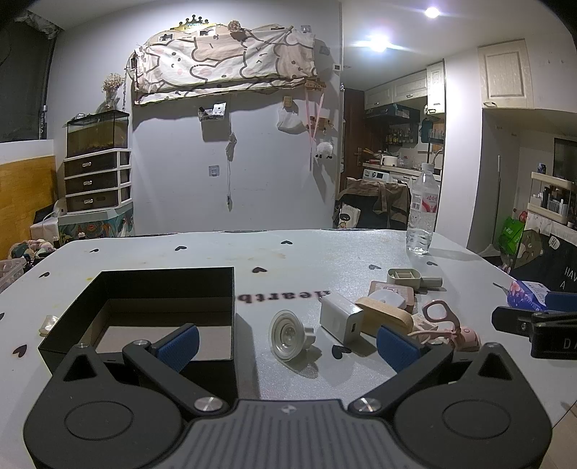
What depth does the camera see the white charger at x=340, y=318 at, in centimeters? Roughly 31.3 centimeters from the viewpoint.
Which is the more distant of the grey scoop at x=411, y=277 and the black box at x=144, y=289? the grey scoop
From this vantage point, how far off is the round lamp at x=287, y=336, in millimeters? 293 millimeters.
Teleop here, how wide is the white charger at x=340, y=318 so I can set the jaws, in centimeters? 6.8 centimeters
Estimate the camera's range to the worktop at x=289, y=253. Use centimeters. Its depth is about 60.0 centimeters.
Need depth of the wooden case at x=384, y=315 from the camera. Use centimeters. Looks like 31.5 centimeters.
